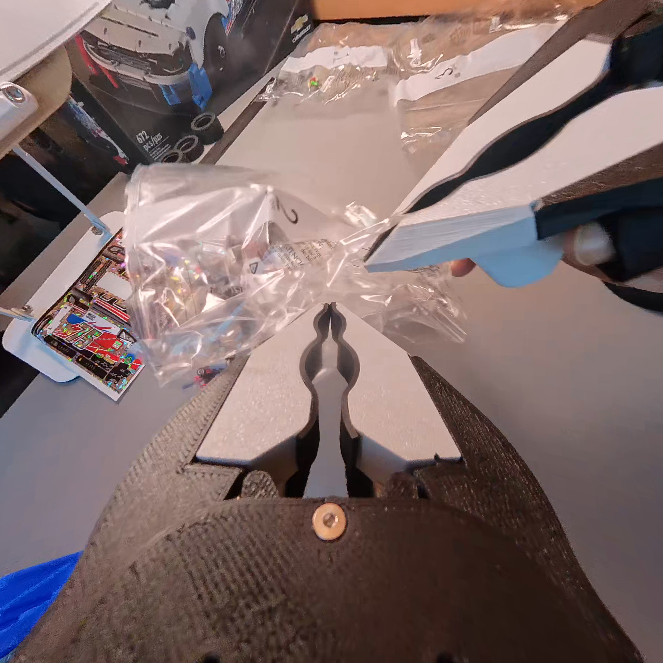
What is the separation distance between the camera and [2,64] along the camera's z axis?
0.21 metres

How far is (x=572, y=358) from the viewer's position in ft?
0.68

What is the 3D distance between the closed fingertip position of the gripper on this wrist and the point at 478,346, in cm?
14.2

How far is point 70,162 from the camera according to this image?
149.2cm

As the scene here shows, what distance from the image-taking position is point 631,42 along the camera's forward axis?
0.279 ft

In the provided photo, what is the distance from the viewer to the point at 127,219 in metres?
0.18

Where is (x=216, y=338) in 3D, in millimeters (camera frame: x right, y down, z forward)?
(-70, 5, 170)

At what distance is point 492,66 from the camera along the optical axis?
32.4 centimetres

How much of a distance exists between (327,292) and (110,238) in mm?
364

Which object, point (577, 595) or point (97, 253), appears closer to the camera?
point (577, 595)

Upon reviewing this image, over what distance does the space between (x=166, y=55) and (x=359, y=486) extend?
568 mm

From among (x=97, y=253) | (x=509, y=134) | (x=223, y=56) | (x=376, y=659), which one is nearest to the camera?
(x=376, y=659)

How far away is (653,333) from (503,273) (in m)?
0.18

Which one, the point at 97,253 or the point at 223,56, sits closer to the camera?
the point at 97,253

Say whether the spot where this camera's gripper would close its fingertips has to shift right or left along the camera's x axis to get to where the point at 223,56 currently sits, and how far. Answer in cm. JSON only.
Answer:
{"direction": "left", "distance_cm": 16.3}

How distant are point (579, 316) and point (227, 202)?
0.900ft

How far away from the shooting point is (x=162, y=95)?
39.3cm

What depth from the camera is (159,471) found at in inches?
2.43

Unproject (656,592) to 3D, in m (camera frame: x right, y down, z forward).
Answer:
(0.179, 0.144, 0.153)

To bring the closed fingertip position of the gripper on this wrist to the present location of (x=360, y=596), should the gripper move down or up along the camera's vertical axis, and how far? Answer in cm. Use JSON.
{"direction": "down", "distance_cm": 5.4}

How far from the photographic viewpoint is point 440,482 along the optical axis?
60 millimetres

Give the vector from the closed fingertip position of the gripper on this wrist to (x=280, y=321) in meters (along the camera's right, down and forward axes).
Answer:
(-0.033, 0.008, 0.027)

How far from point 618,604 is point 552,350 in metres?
0.15

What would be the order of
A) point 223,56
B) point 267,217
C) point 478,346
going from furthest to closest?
point 223,56, point 478,346, point 267,217

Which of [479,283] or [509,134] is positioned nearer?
[509,134]

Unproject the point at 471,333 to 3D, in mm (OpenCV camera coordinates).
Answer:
(116, 2, 231)

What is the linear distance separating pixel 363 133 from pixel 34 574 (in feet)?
1.58
